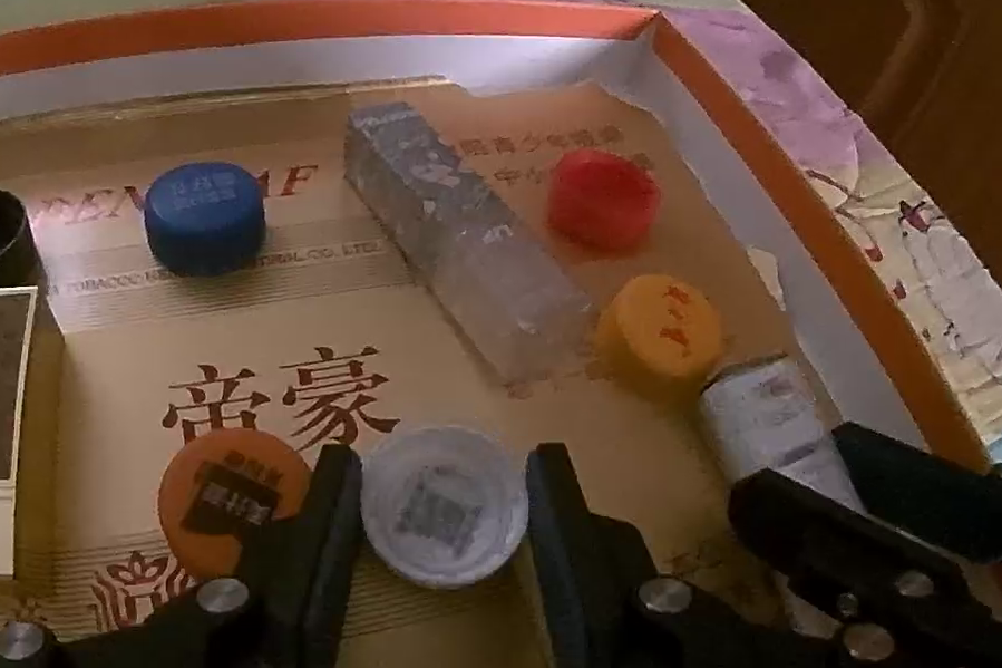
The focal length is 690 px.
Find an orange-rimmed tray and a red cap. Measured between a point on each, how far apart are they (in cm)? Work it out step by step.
Orange-rimmed tray: pixel (190, 26), depth ≈ 18.0 cm
Red cap: pixel (603, 200), depth ≈ 18.0 cm
Difference across the image ≈ 12.8 cm
Depth difference = 18.0 - 18.0 = 0.0 cm
Straight-line distance = √(difference across the image² + depth difference²) = √(12.8² + 0.0²) = 12.8 cm
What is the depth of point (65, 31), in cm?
16.6
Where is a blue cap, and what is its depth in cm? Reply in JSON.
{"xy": [207, 218], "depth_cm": 15.1}
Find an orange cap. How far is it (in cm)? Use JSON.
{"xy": [231, 490], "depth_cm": 11.1}
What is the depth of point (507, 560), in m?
0.121
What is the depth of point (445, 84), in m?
0.221
